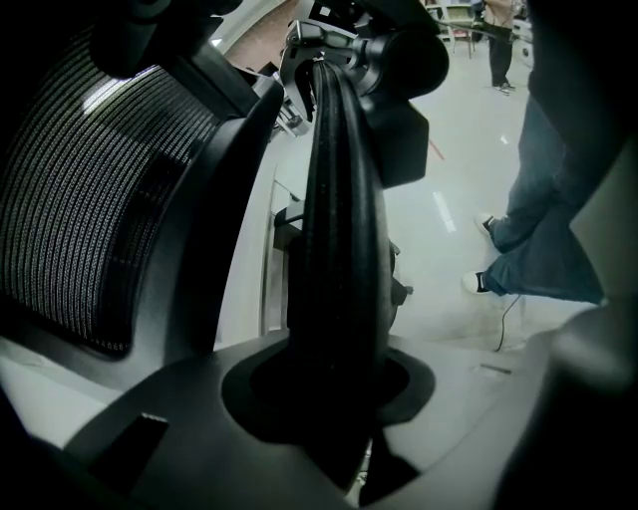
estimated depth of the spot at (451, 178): 85 centimeters
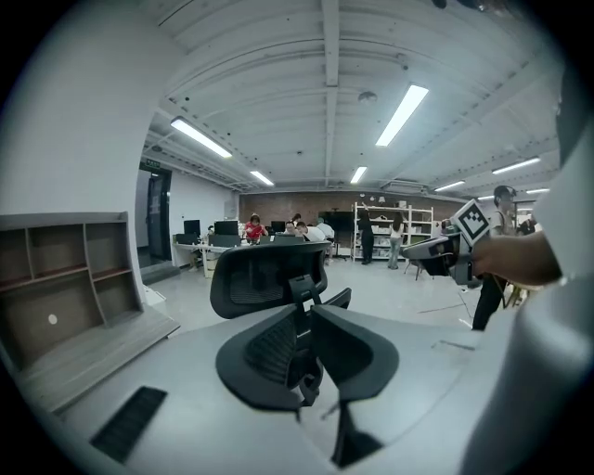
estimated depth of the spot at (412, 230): 417 centimeters
